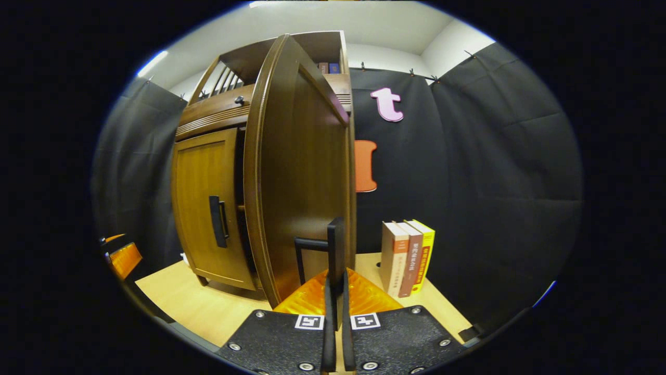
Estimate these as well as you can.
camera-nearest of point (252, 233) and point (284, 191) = point (252, 233)
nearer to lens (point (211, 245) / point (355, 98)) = point (211, 245)
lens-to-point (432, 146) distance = 89.4 cm
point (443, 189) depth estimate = 89.2 cm
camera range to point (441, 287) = 80.2 cm
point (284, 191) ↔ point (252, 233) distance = 5.4 cm
